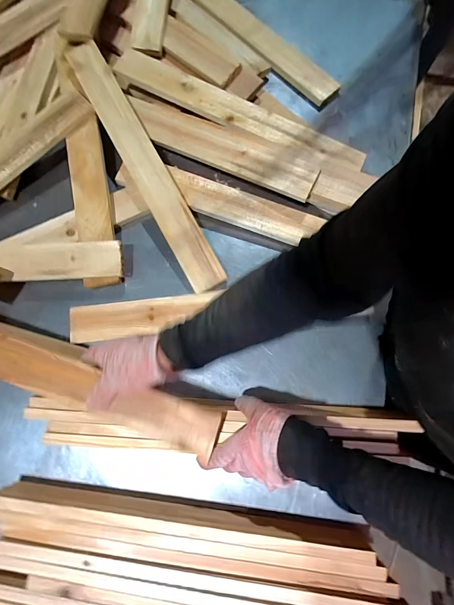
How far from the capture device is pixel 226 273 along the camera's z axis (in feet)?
1.716

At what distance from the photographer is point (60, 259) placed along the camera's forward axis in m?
0.507

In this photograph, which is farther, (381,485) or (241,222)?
(241,222)

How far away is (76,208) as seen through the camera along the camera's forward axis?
53.3 centimetres

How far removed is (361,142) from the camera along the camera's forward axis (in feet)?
1.971

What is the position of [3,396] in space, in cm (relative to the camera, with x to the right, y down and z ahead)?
(-35.3, 14.8, 49.4)

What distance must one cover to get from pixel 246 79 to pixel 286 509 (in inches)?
29.21

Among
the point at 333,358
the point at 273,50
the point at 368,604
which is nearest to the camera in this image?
the point at 368,604

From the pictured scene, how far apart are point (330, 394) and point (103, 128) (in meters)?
0.591

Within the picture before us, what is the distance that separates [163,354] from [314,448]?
203 mm

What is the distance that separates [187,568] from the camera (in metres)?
0.384

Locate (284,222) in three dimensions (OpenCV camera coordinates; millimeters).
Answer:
(98, -137, 535)

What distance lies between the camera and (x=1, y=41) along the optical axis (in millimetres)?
620

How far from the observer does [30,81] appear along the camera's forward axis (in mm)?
597

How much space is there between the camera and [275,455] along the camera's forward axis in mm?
362

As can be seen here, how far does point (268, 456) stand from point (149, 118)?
57.8 cm

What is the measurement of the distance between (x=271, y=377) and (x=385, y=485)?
21.7 centimetres

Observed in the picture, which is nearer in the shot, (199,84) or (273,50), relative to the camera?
(199,84)

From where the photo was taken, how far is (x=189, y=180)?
0.554m

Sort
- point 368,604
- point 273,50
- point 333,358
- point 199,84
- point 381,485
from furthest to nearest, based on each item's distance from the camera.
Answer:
point 273,50 → point 199,84 → point 333,358 → point 368,604 → point 381,485

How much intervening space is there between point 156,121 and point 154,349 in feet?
1.401

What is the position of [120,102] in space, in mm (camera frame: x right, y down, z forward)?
(-187, -351, 546)
